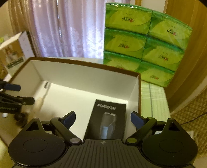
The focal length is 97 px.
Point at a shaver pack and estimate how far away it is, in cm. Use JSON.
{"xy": [108, 120], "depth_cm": 20.5}
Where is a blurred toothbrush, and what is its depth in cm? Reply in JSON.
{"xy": [42, 95], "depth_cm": 28.8}
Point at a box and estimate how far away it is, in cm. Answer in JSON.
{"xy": [139, 95], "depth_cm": 17.2}
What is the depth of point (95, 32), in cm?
103.9
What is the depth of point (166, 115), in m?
0.260
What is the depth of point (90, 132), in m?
0.190
